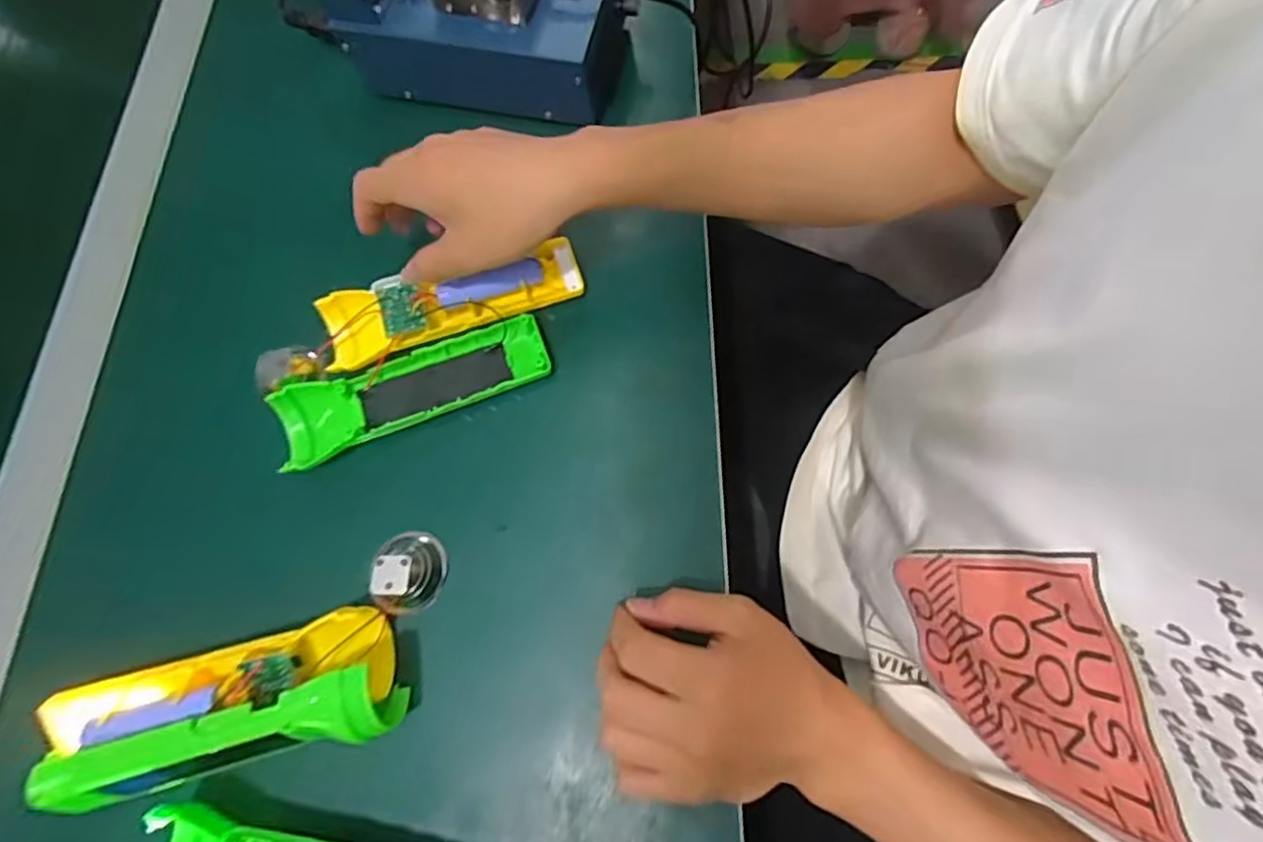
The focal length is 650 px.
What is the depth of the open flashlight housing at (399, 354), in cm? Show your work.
Edges: (264, 403), (583, 279)
True span ~ 21.3 cm
Span in pixels = sqrt((583 - 264)**2 + (403 - 279)**2) = 342 px
Depth = focal length * true span / span in pixels = 650 * 21.3 / 342 = 40.5 cm
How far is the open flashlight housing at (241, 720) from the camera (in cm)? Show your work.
Edges: (23, 787), (411, 689)
True span ~ 20.2 cm
Span in pixels = sqrt((411 - 23)**2 + (787 - 689)**2) = 400 px
Depth = focal length * true span / span in pixels = 650 * 20.2 / 400 = 32.8 cm
